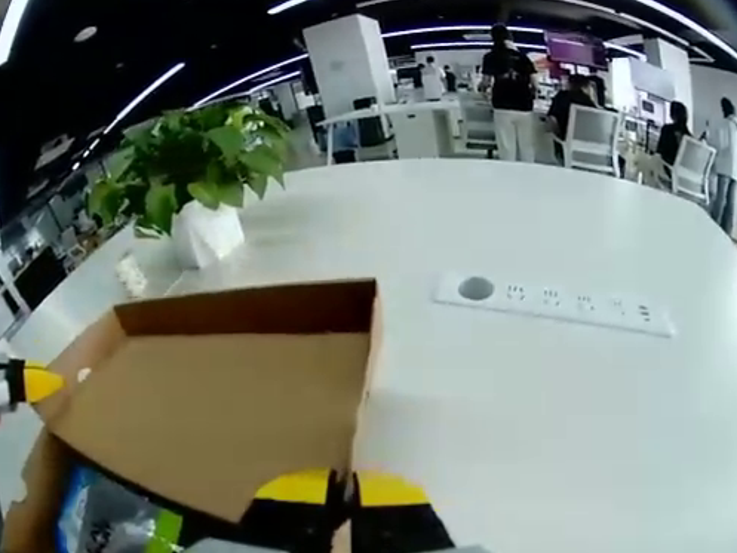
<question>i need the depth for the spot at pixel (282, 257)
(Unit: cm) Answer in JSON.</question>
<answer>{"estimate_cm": 48.0}</answer>
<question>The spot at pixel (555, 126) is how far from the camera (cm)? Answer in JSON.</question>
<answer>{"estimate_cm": 197.8}</answer>
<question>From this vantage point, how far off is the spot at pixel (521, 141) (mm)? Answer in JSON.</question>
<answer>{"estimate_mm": 2203}</answer>
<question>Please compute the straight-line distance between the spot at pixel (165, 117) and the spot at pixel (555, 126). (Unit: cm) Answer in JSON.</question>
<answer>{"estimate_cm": 261.4}</answer>
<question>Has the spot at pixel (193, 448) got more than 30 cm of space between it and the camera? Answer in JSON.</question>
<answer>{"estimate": false}</answer>
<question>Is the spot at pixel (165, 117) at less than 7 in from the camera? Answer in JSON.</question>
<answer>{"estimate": false}</answer>
